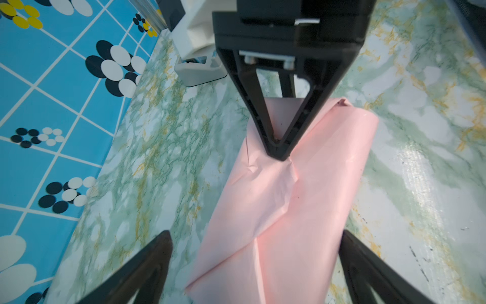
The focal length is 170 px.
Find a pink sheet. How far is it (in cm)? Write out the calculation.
Pixel: (267, 254)
Edges: (224, 187), (344, 223)
Size in pixels = √((344 - 224)² + (223 - 187)²) = 125 px
Actual size ≈ 8.3 cm
Depth = focal length · actual size / size in pixels = 170 · 8.3 / 125 = 11.3 cm
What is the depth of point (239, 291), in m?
0.099
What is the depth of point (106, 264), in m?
0.301
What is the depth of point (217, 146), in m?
0.317
